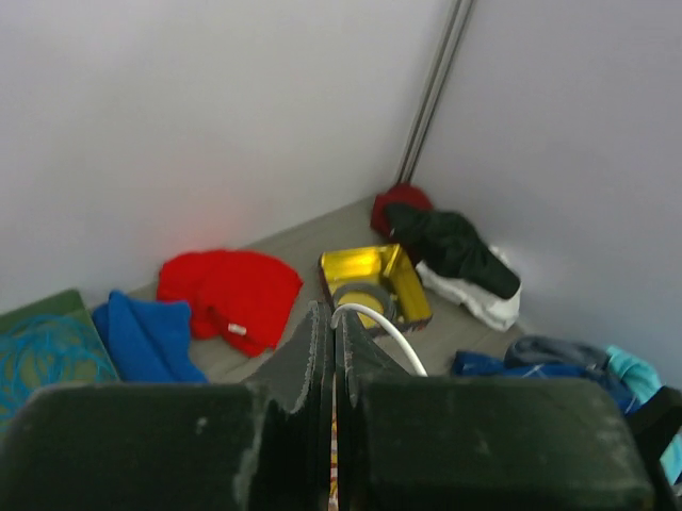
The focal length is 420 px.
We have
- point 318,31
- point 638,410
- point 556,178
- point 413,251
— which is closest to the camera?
point 638,410

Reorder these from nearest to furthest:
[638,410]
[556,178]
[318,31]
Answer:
[638,410] → [318,31] → [556,178]

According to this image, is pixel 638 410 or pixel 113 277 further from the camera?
pixel 113 277

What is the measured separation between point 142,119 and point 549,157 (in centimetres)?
61.8

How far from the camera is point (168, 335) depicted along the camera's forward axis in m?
0.618

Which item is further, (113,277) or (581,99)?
(113,277)

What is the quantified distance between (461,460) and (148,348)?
0.655 m

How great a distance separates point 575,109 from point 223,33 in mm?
516

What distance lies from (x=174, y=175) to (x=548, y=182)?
0.604 metres

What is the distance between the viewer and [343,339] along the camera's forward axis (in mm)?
102

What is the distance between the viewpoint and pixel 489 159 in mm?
782

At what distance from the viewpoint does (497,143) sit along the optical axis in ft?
2.484

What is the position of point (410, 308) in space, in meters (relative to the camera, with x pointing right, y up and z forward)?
(0.127, -0.094, 0.777)

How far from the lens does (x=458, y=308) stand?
81.0cm

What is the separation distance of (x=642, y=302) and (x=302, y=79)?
63.5cm

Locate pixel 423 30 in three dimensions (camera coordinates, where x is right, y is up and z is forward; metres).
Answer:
(0.139, 0.388, 0.707)

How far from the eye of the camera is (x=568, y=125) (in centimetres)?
64.4

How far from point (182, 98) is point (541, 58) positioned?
0.534 meters

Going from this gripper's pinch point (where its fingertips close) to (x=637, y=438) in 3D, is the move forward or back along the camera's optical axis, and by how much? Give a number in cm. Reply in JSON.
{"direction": "forward", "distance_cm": 11.0}

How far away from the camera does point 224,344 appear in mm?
686

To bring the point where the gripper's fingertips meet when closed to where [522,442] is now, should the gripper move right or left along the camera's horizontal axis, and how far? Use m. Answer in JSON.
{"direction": "right", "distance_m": 0.017}

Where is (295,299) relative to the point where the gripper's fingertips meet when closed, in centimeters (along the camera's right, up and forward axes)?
(-7.9, -5.6, 59.3)

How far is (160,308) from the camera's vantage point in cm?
64.0

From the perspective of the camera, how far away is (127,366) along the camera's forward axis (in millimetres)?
591

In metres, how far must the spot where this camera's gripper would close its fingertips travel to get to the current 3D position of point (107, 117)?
0.484

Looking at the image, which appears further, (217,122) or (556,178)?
(556,178)

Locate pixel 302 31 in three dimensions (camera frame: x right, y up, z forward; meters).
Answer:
(-0.055, 0.313, 0.574)
